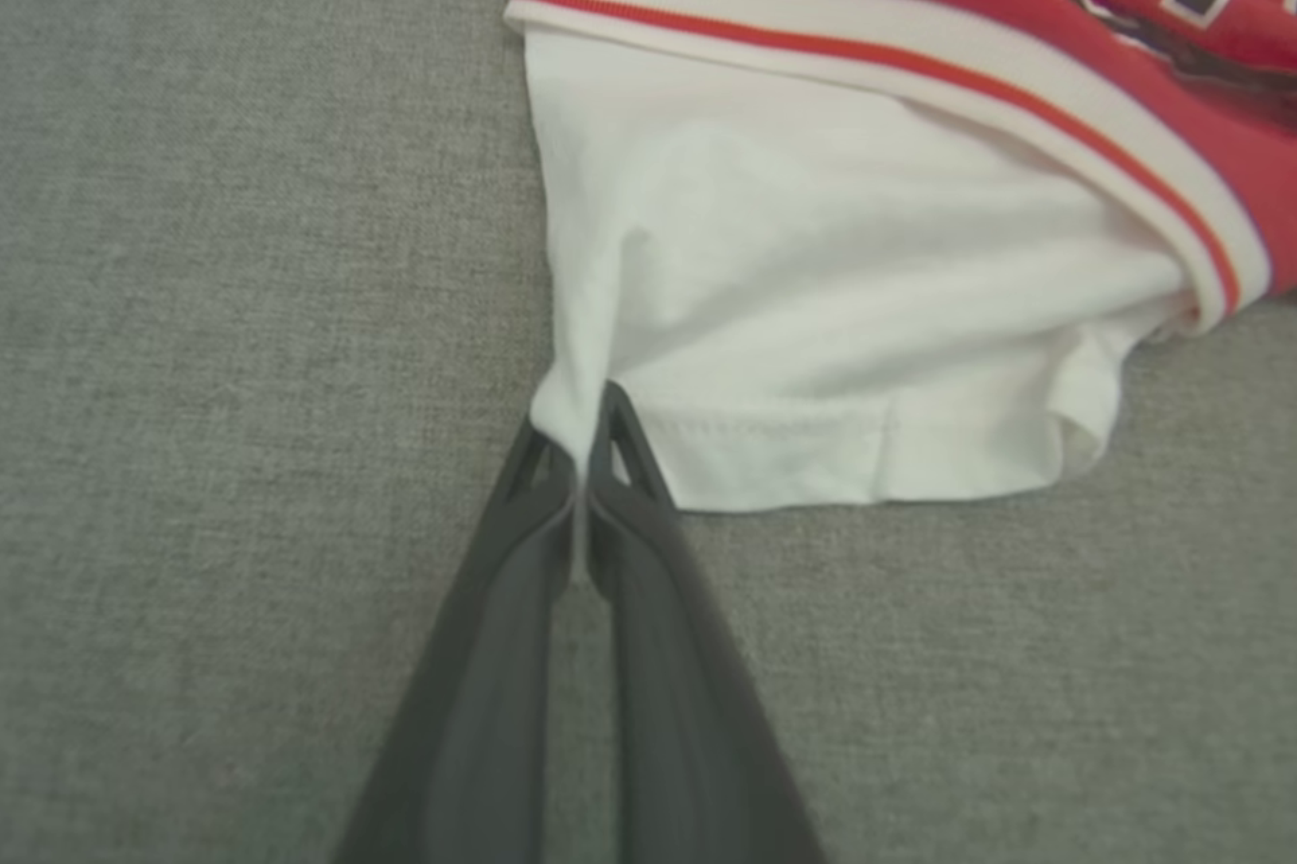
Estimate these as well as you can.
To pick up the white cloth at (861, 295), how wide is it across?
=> 9.5 cm or so.
